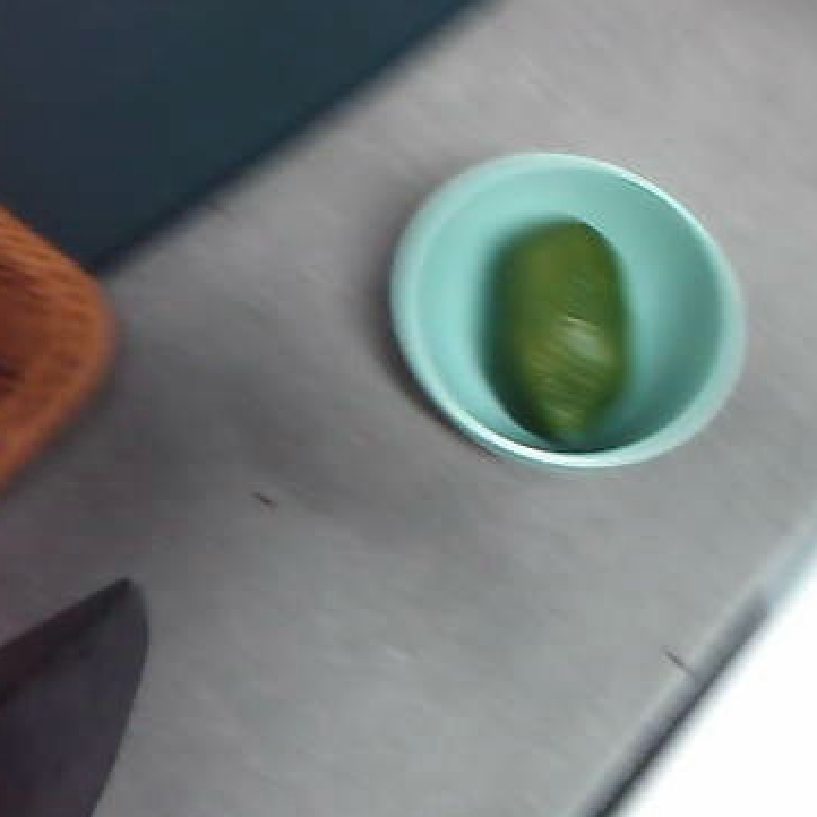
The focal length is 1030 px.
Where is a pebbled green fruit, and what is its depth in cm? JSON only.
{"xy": [562, 320], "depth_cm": 37.7}
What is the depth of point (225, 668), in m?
0.35
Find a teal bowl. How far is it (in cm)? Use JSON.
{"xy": [686, 320], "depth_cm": 38.8}
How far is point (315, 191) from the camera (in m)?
0.43
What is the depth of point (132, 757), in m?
0.34
